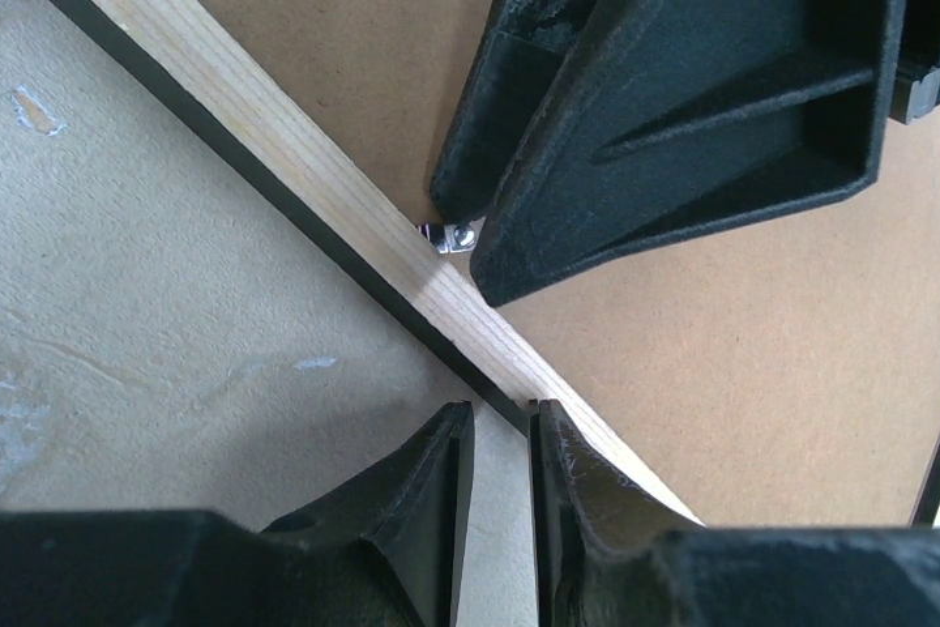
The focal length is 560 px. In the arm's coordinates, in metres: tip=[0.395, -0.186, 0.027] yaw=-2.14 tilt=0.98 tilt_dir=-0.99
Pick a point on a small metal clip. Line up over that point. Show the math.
Small metal clip: pixel (452, 238)
Going straight down, the gripper lands at: (502, 413)
Offset right in the picture ≈ -0.013 m
Offset up in the picture ≈ 0.045 m
Picture right, in the arm's axes = (cos(yaw), sin(yaw)) = (cos(-2.14), sin(-2.14)) = (-0.539, -0.842)
Picture up, in the arm's axes = (-sin(yaw), cos(yaw)) = (0.842, -0.539)
Move = offset right × picture right + offset up × picture up = -0.013 × (-0.539, -0.842) + 0.045 × (0.842, -0.539) = (0.045, -0.013) m
New position = tip + move = (0.395, -0.186) + (0.045, -0.013) = (0.440, -0.199) m
Length of the move = √(0.045² + (-0.013)²) = 0.047 m
Already lined up (within 0.02 m)? 0.047 ≥ 0.02, so no
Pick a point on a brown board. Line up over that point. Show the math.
Brown board: pixel (752, 345)
Going straight down, the gripper lands at: (502, 413)
Offset right in the picture ≈ 0.118 m
Offset up in the picture ≈ 0.017 m
Picture right, in the arm's axes = (cos(yaw), sin(yaw)) = (cos(-2.14), sin(-2.14)) = (-0.539, -0.842)
Picture up, in the arm's axes = (-sin(yaw), cos(yaw)) = (0.842, -0.539)
Move = offset right × picture right + offset up × picture up = 0.118 × (-0.539, -0.842) + 0.017 × (0.842, -0.539) = (-0.049, -0.109) m
New position = tip + move = (0.395, -0.186) + (-0.049, -0.109) = (0.346, -0.295) m
Length of the move = √((-0.049)² + (-0.109)²) = 0.120 m
Already lined up (within 0.02 m)? 0.120 ≥ 0.02, so no
